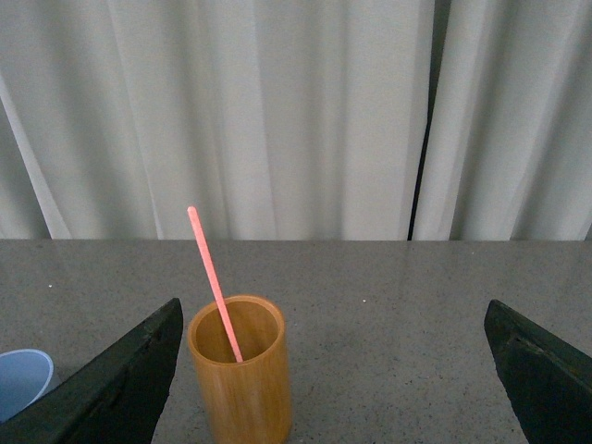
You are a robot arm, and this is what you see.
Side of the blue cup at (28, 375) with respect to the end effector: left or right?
left
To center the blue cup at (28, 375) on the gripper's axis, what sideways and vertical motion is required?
23.4 cm to the left; 19.2 cm down.
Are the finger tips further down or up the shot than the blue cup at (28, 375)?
Up.
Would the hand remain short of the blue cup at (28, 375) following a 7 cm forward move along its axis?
Yep.
